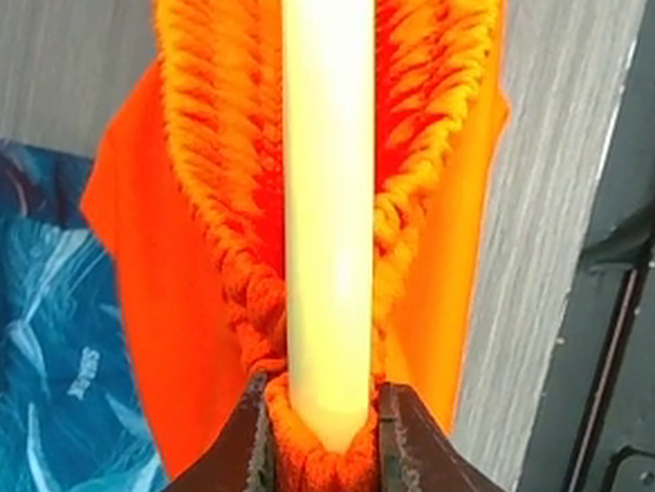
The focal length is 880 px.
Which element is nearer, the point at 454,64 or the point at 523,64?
the point at 454,64

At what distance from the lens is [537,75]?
0.400 meters

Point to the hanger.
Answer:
[326, 82]

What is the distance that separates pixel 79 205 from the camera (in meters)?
0.375

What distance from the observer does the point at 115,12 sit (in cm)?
41.6

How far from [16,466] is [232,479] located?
35.7 cm

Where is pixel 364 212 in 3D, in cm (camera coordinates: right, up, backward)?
(0.5, 0.4, -11.7)

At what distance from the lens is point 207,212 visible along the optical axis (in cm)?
14.2

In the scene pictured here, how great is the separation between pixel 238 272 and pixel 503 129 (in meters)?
0.287

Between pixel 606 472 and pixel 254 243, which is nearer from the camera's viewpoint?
pixel 254 243

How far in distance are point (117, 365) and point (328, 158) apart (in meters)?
0.315

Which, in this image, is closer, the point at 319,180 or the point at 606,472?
the point at 319,180

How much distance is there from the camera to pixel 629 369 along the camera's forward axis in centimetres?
40.2

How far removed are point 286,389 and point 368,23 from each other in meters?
0.054

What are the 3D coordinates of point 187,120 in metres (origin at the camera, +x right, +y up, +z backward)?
(-0.023, 0.020, -0.146)

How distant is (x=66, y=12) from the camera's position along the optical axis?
41.9 centimetres

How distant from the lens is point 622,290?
0.414 m

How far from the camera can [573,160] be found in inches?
15.77
